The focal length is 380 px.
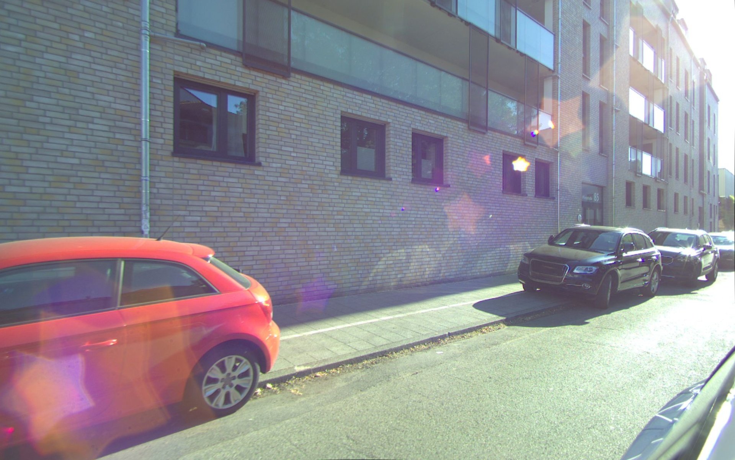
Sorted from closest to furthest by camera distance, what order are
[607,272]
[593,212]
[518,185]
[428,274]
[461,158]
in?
[607,272]
[428,274]
[461,158]
[518,185]
[593,212]

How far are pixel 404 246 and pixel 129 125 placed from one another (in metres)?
5.87

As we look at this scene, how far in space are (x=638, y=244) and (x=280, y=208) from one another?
27.2 feet

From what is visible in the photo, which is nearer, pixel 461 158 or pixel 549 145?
pixel 461 158

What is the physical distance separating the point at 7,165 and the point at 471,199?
9.50m

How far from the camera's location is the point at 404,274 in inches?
352

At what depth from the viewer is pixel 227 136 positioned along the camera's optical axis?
6591mm

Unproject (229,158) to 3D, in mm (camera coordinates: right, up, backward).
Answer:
(-2241, 1084, -6383)

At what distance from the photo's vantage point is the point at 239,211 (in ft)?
21.2

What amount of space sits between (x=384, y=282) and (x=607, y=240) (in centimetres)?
648

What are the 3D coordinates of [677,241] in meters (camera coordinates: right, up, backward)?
(9.94, -0.48, -11.99)

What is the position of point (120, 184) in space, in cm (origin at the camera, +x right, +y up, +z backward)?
(-345, 57, -541)

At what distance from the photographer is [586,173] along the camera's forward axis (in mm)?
15582

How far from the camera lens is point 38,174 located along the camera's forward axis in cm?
488

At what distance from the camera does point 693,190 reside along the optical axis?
27695 mm

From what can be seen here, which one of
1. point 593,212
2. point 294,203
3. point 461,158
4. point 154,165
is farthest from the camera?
point 593,212

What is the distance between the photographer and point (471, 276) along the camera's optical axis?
416 inches

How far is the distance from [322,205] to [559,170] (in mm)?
10387

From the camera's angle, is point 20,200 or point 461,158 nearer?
point 20,200

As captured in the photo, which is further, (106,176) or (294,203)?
(294,203)

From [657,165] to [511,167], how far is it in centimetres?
1508

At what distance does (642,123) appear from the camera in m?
21.0

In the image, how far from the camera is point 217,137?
6486 millimetres
